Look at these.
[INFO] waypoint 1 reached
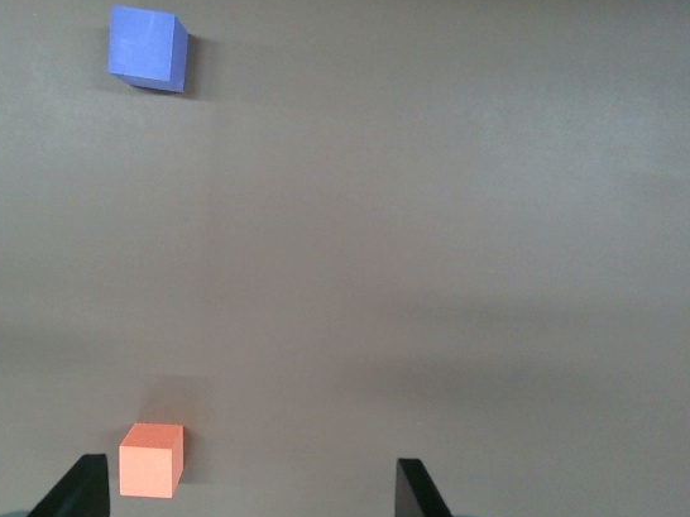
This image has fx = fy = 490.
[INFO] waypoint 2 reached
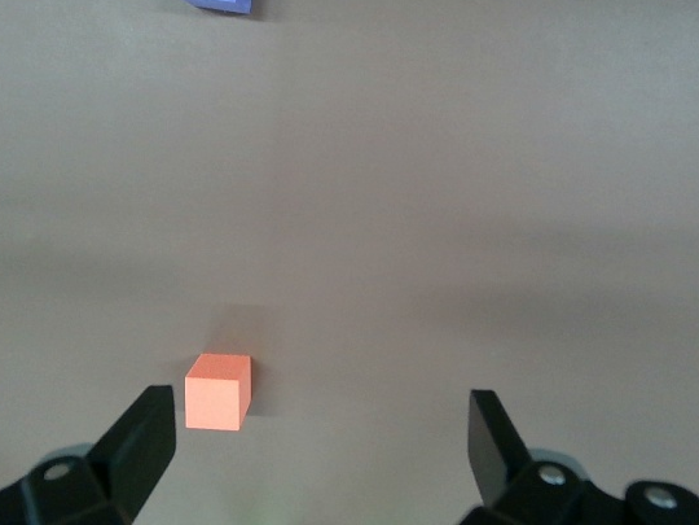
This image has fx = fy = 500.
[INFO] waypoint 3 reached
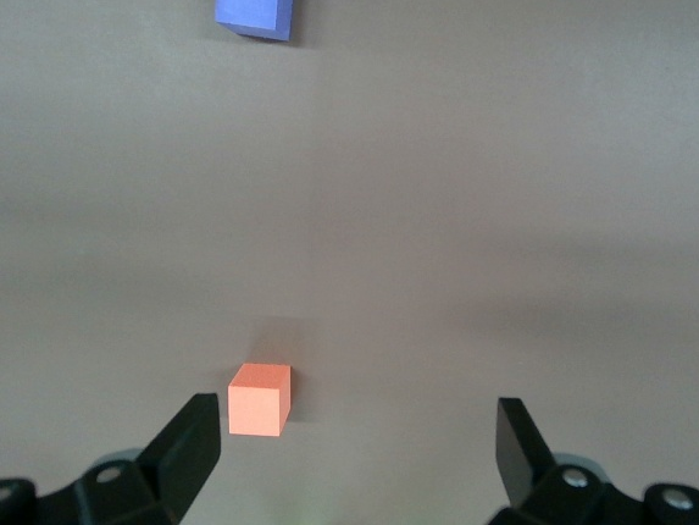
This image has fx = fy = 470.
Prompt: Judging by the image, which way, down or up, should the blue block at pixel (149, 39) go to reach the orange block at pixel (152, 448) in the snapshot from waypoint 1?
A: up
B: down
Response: B

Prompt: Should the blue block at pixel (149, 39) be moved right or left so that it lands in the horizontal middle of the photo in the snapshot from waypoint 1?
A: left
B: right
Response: B

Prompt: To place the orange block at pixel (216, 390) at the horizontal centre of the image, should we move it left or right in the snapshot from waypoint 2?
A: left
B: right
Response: B

